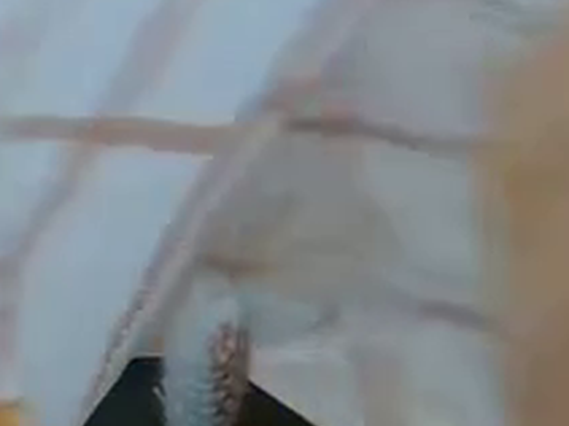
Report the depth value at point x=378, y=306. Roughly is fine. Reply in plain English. It's 316 mm away.
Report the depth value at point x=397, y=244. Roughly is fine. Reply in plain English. It's 321 mm away.
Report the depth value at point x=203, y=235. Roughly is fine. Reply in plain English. It's 300 mm away.
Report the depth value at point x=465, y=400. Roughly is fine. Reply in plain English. It's 325 mm away.
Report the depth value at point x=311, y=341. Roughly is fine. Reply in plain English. It's 304 mm away.
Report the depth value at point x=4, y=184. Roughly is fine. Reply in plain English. It's 293 mm away.
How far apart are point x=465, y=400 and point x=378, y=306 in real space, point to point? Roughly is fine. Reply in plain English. I'd say 46 mm.
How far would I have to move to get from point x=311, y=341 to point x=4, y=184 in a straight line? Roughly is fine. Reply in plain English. They're about 118 mm apart.
